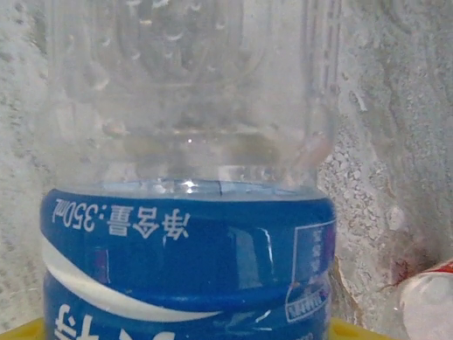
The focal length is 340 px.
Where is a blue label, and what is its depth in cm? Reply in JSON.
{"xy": [186, 308], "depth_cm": 5.7}
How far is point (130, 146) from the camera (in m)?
0.115
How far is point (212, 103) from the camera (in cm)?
12.2
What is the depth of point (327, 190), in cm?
13.9
